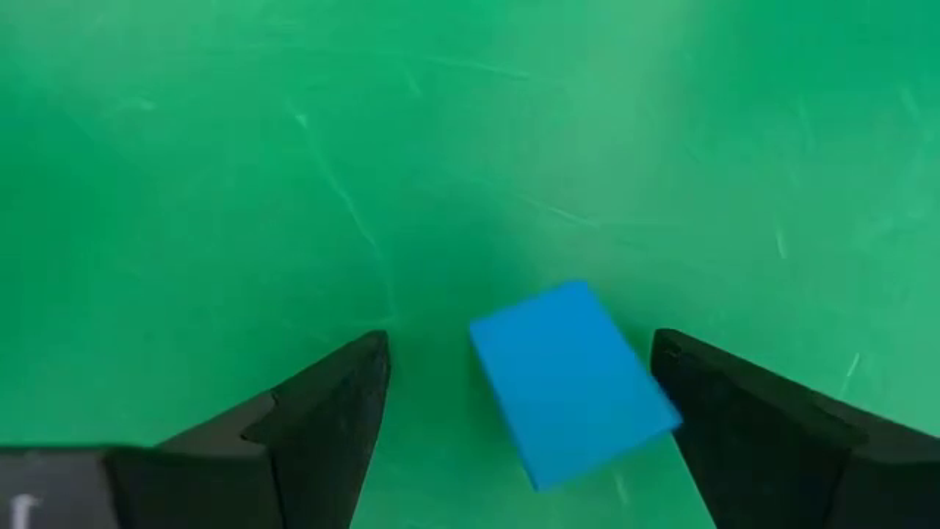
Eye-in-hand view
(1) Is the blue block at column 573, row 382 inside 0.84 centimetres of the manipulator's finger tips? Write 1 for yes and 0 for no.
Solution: 0
